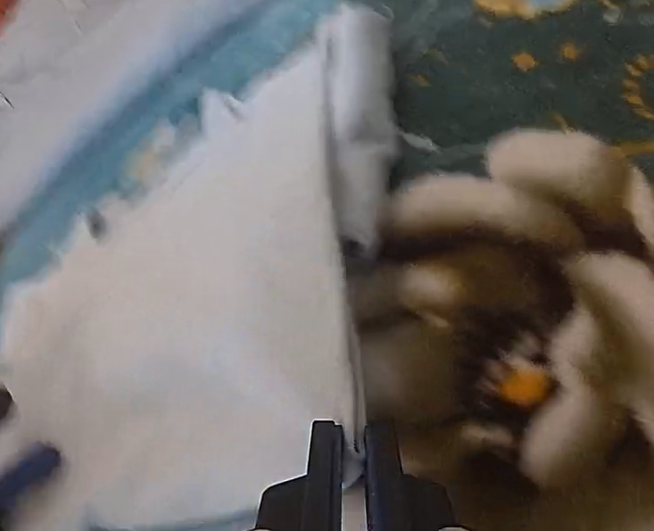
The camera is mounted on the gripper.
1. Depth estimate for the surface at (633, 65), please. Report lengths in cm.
15.1
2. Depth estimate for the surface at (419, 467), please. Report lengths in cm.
12.9
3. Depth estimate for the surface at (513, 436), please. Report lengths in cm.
11.8
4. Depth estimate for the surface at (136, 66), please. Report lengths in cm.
50.9
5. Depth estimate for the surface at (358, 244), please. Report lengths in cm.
18.8
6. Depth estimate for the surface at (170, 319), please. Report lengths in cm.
24.5
